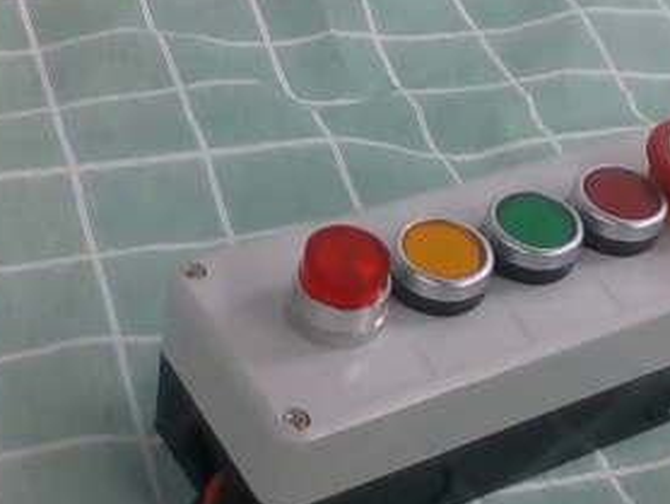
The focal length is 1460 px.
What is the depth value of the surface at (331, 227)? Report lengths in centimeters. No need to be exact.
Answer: Roughly 39 centimeters.
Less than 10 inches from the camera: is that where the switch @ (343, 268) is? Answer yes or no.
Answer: no
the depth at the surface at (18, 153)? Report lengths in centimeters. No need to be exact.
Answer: I'd say 52 centimeters.
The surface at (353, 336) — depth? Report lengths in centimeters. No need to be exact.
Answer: About 39 centimeters from the camera.
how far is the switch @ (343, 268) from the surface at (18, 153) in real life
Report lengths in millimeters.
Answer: Around 183 millimeters, point to point.
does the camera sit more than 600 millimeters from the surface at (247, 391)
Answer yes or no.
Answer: no
